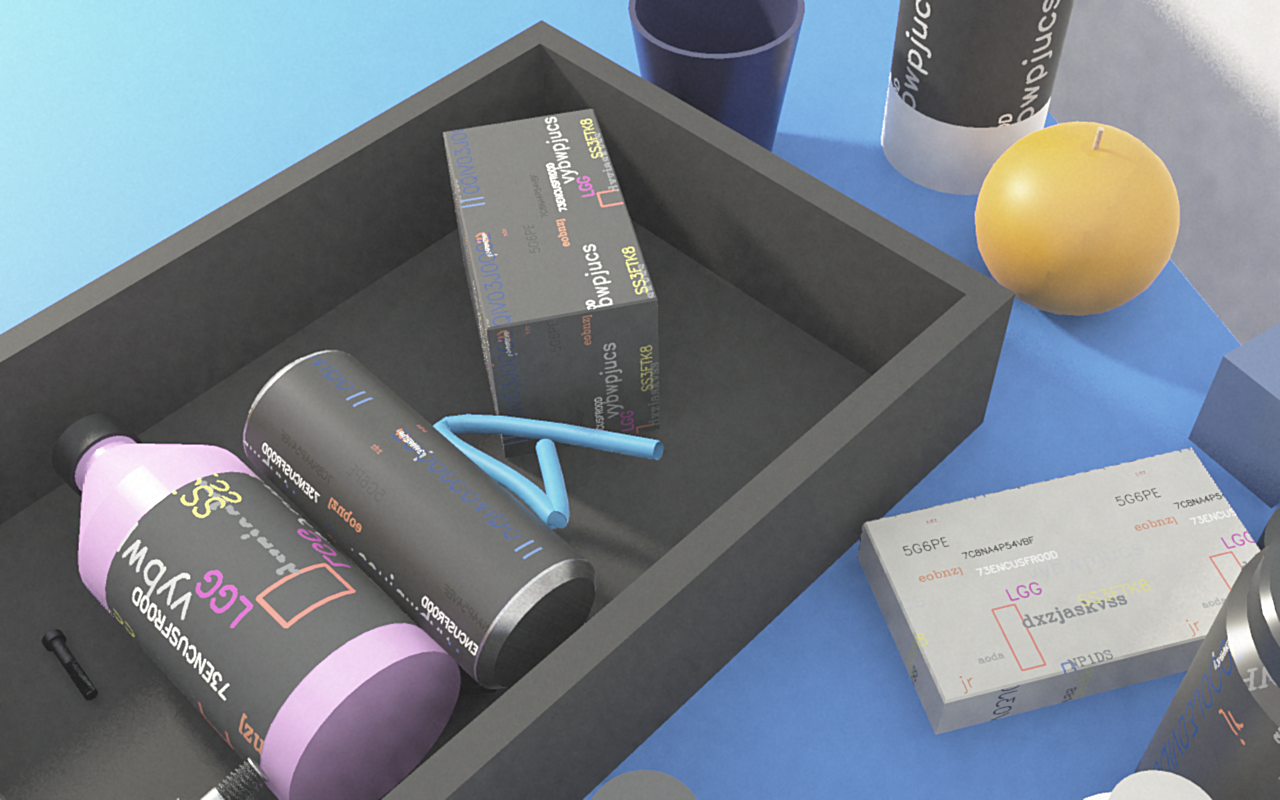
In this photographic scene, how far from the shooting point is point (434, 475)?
46.9cm

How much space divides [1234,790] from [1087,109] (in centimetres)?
97.5

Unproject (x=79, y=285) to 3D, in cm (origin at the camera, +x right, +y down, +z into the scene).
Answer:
(-25.7, -5.3, 65.0)

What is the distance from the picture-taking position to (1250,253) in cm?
109.1

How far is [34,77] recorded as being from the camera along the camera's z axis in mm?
755

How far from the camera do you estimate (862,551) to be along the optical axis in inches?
20.99

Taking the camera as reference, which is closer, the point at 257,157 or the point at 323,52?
the point at 257,157

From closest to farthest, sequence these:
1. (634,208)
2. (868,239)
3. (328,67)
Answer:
(868,239), (634,208), (328,67)

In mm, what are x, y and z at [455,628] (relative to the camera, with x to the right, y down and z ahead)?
(-59, 72, 449)

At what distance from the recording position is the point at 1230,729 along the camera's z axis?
0.384 m

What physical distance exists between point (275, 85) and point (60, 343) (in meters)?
0.260

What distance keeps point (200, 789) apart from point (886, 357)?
311mm

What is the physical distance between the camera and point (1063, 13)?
616 millimetres

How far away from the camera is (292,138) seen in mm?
717

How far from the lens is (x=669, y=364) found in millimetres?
606

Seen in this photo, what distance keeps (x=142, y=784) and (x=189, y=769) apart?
16 millimetres
